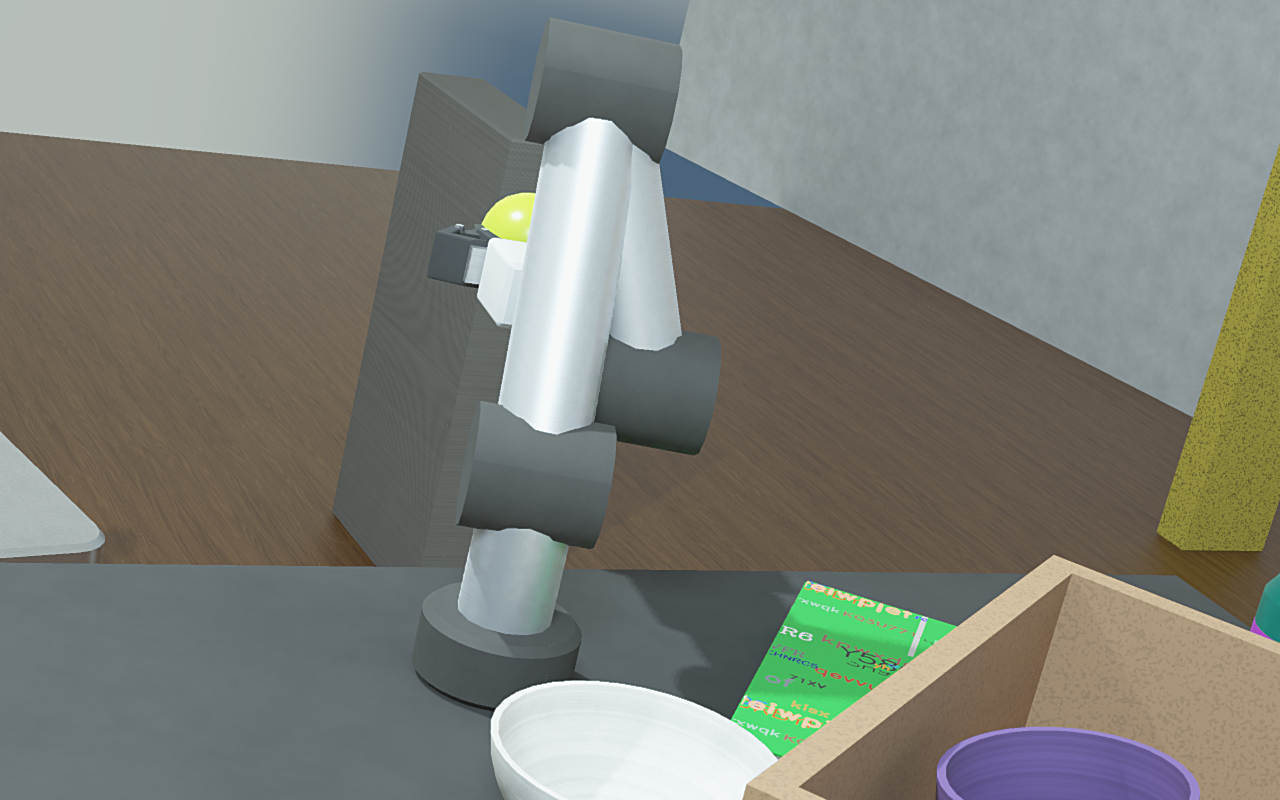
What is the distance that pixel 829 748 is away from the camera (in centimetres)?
77.8

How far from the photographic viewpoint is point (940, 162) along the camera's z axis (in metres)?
5.727

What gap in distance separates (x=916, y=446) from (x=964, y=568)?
1.943 ft

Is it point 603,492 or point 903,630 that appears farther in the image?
point 903,630

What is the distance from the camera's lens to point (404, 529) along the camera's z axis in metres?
3.357

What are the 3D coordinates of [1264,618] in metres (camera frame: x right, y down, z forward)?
(0.306, 0.107, 1.174)

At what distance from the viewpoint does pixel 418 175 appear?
3.369m

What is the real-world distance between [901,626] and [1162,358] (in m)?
4.092

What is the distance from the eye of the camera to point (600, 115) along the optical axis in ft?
3.706

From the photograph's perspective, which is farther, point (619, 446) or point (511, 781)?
point (619, 446)

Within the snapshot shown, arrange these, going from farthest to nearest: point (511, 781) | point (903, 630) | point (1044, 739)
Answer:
point (903, 630) → point (511, 781) → point (1044, 739)

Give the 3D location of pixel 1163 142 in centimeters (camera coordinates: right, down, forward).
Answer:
(113.7, -55.9, 520.9)

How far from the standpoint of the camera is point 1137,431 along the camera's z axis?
4.969 meters

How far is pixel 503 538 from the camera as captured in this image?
3.670ft

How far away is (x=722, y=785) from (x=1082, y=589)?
0.613 ft

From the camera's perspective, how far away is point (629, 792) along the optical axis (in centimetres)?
106.6

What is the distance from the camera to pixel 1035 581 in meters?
0.966

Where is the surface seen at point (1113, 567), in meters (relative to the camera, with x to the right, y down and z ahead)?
(0.819, 0.290, 4.150)

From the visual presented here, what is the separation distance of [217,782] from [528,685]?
17.3 cm

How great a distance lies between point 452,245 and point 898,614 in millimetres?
318

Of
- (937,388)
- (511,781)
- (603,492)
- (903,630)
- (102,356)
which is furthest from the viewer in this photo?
(937,388)

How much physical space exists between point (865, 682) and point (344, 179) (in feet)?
14.366

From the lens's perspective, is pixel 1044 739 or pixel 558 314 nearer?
pixel 1044 739
